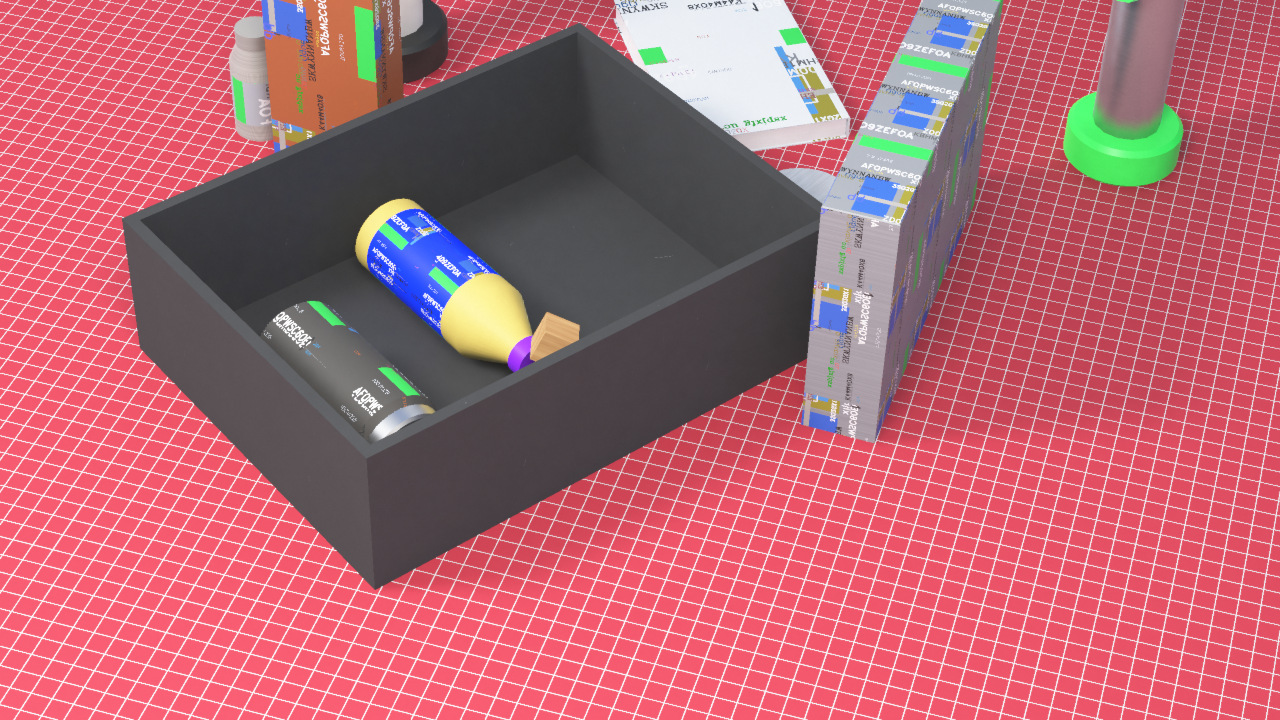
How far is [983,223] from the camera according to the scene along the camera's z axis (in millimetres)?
1979

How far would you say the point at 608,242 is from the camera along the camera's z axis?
76.58 inches

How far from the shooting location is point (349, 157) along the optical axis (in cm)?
186.4

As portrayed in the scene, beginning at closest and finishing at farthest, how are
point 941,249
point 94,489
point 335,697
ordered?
point 335,697
point 94,489
point 941,249

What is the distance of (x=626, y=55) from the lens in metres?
2.135

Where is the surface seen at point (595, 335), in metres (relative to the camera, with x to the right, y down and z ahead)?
(-0.029, -0.016, 1.687)

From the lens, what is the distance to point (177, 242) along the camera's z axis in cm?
180.0

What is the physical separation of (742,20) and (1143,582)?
66.9 centimetres

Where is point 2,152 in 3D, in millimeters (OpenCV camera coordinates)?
(-503, -164, 2014)

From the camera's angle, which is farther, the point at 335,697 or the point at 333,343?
the point at 333,343

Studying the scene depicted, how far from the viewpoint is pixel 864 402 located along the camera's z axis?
176.9cm

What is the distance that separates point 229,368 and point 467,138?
31.2cm

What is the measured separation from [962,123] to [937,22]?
0.251 feet

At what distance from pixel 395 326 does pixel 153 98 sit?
353 millimetres

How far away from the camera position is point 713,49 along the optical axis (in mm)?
2110

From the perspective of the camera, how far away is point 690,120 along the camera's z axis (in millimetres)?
1873

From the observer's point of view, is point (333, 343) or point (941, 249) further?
point (941, 249)
